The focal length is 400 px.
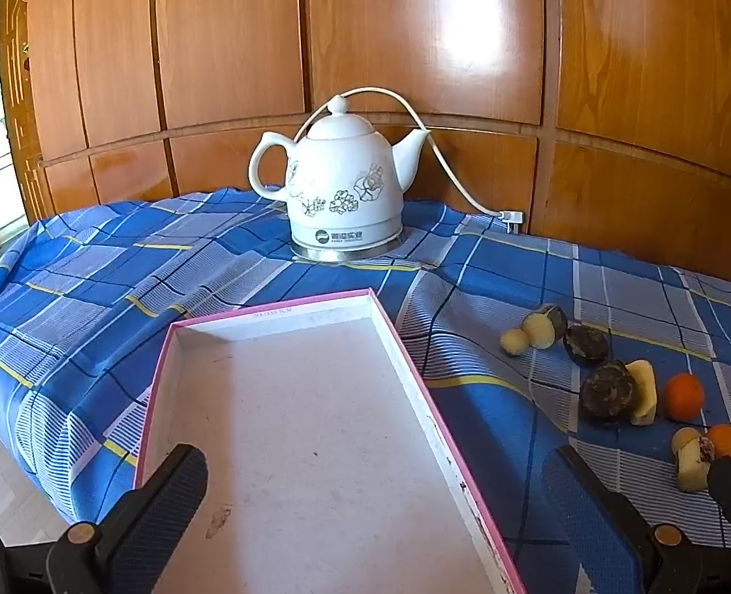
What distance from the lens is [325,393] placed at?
293mm

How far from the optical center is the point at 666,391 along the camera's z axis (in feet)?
0.838

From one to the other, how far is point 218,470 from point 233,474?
1.2cm

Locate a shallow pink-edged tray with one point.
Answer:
[271, 311]

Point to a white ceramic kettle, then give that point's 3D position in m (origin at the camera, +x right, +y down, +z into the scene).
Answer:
(344, 186), at (-0.024, -0.127, 0.448)

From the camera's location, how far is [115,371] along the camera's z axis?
0.296 meters

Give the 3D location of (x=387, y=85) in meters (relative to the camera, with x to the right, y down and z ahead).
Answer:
(0.032, -0.331, 0.565)

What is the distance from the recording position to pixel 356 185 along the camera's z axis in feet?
1.472

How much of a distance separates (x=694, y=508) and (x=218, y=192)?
887mm

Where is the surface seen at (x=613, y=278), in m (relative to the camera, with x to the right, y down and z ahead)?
(0.320, -0.030, 0.448)

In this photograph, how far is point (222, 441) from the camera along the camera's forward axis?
0.833 feet

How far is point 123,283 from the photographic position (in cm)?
49.1

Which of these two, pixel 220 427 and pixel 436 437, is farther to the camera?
pixel 220 427

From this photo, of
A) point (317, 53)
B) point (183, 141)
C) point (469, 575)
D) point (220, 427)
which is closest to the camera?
point (469, 575)

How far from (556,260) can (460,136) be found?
23.4 centimetres

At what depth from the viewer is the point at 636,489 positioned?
0.201 metres

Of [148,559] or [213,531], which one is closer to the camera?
[148,559]

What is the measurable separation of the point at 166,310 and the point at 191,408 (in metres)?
0.149

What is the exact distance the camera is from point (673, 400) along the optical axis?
0.244 metres
